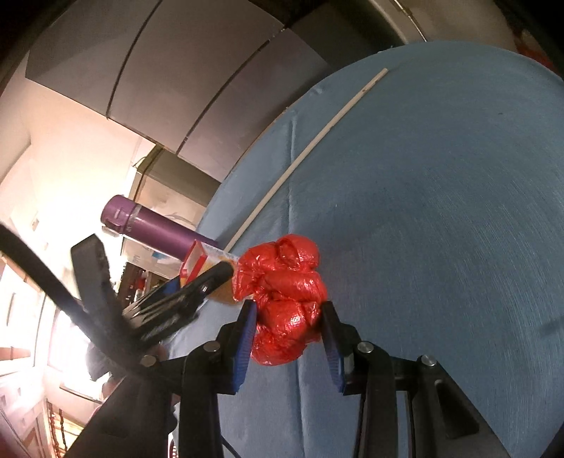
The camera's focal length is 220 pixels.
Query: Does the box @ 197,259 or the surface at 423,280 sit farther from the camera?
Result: the box @ 197,259
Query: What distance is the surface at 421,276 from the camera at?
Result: approximately 118 mm
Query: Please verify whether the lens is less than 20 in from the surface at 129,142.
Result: nope
